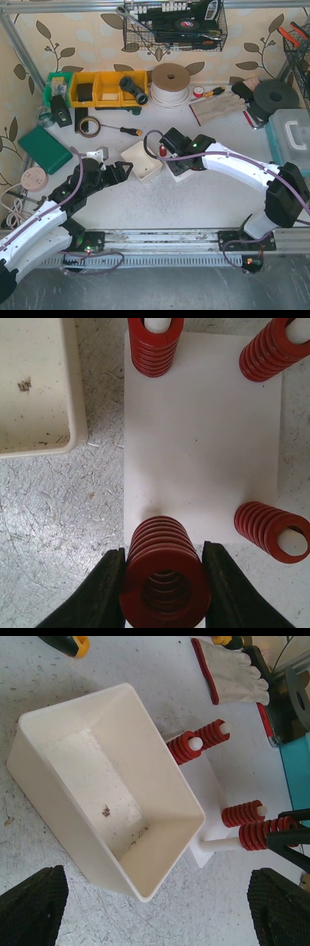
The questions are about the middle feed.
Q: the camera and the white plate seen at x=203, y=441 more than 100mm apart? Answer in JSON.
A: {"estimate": true}
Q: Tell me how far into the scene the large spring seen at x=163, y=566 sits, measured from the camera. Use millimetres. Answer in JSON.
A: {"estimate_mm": 85}
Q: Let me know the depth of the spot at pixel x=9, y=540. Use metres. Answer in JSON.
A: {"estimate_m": 0.199}
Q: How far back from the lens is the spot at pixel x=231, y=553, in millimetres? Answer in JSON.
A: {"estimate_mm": 213}
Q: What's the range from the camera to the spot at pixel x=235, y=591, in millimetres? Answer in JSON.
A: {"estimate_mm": 61}
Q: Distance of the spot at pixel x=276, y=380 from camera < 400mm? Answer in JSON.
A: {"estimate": true}
